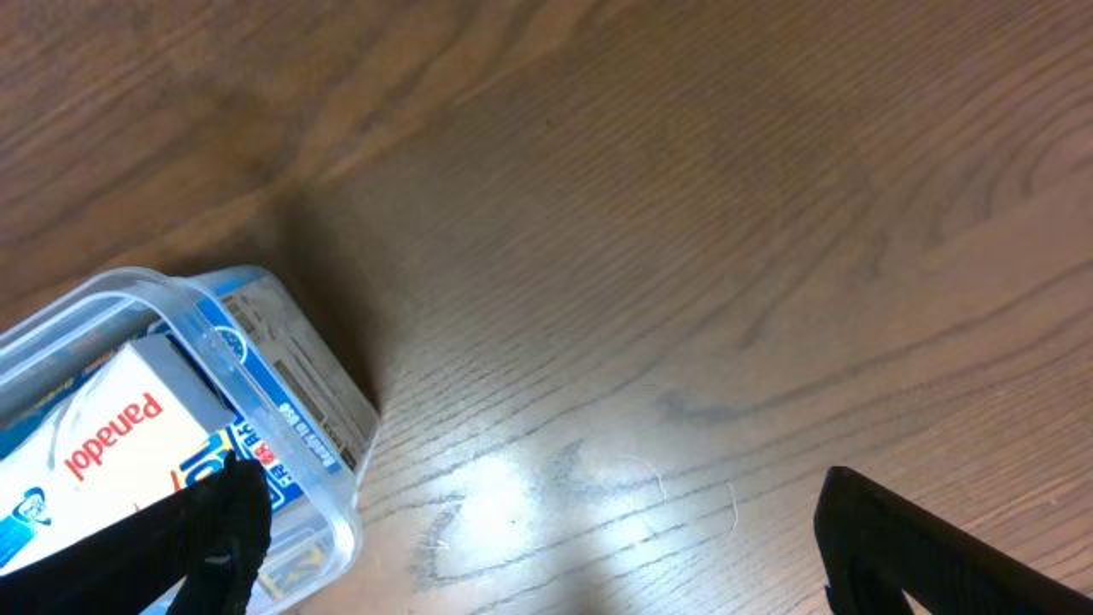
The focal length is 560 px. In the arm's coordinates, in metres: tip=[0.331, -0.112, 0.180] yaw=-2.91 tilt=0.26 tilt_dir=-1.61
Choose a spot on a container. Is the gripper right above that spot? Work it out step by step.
Container: at (229, 315)
Going straight down, the gripper lands at: (517, 305)
Gap right in the picture ≈ -0.113 m
Gap up in the picture ≈ 0.008 m
Picture right, in the arm's axes = (cos(yaw), sin(yaw)) = (cos(-2.91), sin(-2.91)) = (-0.973, -0.230)
Picture up, in the arm's axes = (-sin(yaw), cos(yaw)) = (0.230, -0.973)
Move = gap right · picture right + gap up · picture up = -0.113 · (-0.973, -0.230) + 0.008 · (0.230, -0.973) = (0.112, 0.018) m
New position = tip + move = (0.331, -0.112) + (0.112, 0.018) = (0.443, -0.094) m
Distance to move = √(0.112² + 0.018²) = 0.113 m
Lined up (within 0.02 m)? 0.113 ≥ 0.02, so no
